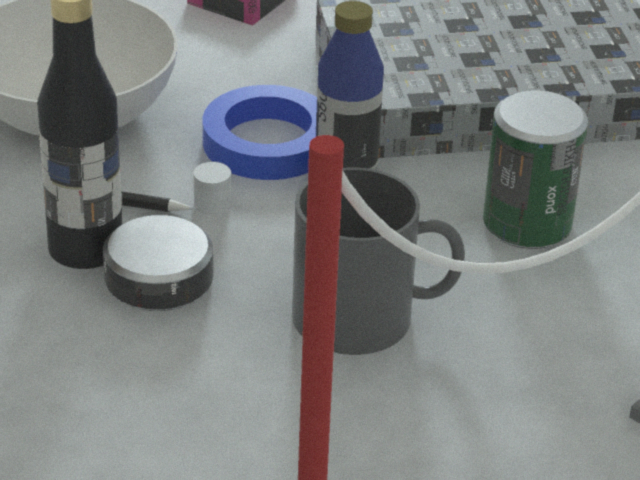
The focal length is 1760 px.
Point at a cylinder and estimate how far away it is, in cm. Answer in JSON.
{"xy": [212, 188], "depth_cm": 143.7}
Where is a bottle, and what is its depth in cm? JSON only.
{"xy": [351, 86], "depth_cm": 140.0}
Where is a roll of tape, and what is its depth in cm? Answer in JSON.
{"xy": [258, 108], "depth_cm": 156.3}
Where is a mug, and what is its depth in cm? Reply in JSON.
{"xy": [373, 263], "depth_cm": 126.7}
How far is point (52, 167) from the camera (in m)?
1.34
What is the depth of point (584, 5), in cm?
165.2
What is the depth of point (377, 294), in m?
1.29
